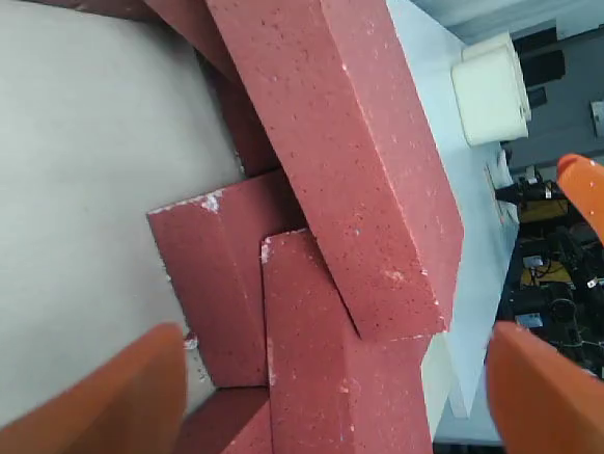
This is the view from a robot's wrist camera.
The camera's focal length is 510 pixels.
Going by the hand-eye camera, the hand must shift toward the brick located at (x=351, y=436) down.
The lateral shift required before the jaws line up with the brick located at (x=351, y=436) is 0.9 centimetres right.
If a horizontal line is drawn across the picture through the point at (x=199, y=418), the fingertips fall above it.
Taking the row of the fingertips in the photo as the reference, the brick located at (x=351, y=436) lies below it.
